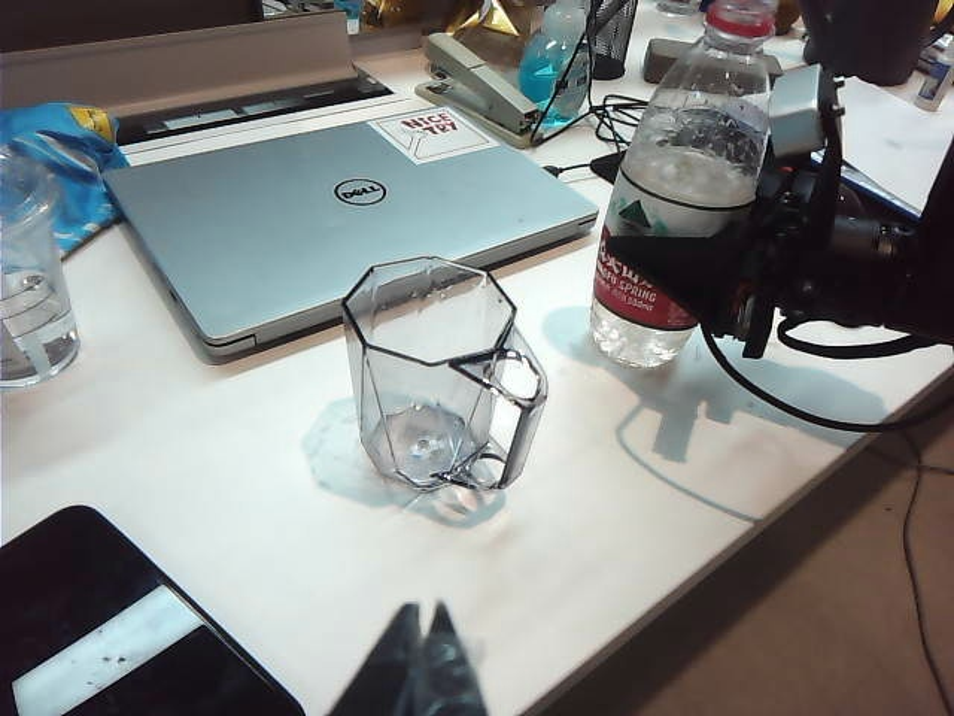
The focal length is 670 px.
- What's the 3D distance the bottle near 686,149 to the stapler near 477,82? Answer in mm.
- approx. 395 millimeters
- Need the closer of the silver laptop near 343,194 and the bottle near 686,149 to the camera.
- the bottle
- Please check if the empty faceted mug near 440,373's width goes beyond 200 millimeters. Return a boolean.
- false
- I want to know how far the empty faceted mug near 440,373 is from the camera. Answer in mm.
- approx. 293 millimeters
